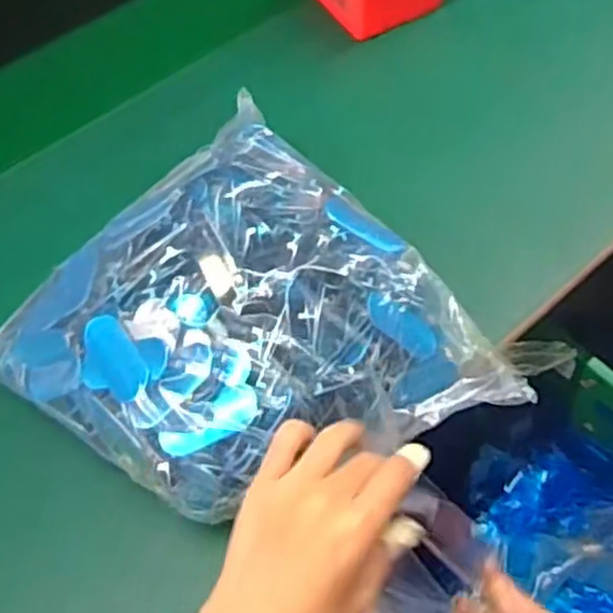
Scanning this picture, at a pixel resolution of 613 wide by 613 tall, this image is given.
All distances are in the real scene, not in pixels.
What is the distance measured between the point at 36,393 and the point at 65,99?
352 mm

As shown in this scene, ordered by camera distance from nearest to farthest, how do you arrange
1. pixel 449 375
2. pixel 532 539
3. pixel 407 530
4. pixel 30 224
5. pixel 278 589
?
pixel 278 589 < pixel 407 530 < pixel 449 375 < pixel 30 224 < pixel 532 539

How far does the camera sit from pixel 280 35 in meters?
0.695

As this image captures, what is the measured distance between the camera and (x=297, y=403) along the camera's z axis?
429 mm

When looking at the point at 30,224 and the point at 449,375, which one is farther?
the point at 30,224

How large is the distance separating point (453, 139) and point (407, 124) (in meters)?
0.048

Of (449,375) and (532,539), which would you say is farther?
(532,539)

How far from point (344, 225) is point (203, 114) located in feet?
0.834

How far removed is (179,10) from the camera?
73.7 cm

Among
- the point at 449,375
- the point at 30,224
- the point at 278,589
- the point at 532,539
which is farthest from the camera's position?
the point at 532,539

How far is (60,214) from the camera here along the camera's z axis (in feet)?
1.990

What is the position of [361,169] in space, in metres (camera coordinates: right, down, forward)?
(0.056, -0.139, 0.739)

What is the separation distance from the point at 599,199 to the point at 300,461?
466 millimetres

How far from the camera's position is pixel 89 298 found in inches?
18.27

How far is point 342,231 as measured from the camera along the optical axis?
18.82 inches

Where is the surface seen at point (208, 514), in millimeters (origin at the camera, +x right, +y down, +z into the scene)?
(-55, 115, 435)

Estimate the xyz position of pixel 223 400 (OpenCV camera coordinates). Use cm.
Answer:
(-4.5, 5.0, 42.0)

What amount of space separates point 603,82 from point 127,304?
19.91 inches

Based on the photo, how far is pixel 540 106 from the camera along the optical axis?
28.13 inches

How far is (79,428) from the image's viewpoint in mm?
473

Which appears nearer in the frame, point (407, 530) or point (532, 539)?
point (407, 530)

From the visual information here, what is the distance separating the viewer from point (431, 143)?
735 millimetres

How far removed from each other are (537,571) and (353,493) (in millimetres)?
382
